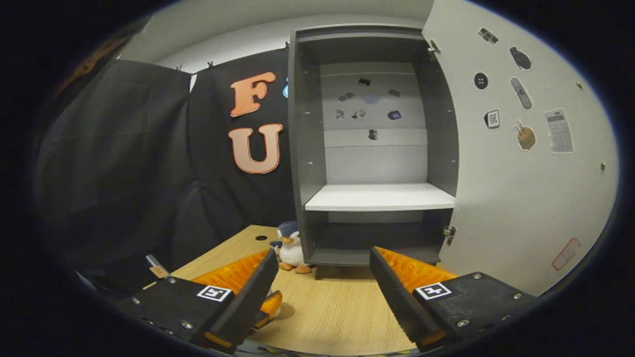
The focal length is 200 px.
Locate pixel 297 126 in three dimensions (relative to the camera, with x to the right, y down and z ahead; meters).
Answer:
(-0.048, -0.140, 0.453)

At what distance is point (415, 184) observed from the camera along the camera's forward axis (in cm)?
66.4

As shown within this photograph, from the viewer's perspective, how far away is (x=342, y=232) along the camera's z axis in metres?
0.715

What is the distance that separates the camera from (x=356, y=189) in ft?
2.159

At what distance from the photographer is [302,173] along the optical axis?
0.497 metres

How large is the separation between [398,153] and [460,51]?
49.7 cm

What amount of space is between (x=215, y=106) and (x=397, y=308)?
1.324 m

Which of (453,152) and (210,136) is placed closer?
(453,152)

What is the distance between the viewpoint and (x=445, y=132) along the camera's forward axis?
0.480m

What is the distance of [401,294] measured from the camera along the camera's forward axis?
2.92 inches

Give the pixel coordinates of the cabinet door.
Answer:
[518,185]

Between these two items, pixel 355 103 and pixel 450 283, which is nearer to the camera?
pixel 450 283

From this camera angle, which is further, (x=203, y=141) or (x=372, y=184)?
(x=203, y=141)

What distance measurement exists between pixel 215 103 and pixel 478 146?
131.2 centimetres

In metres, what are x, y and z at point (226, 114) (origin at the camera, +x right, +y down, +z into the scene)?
(-0.546, -0.436, 1.041)

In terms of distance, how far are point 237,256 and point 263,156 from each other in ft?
1.970

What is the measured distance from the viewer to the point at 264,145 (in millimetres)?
1026

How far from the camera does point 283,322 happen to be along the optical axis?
0.358 m
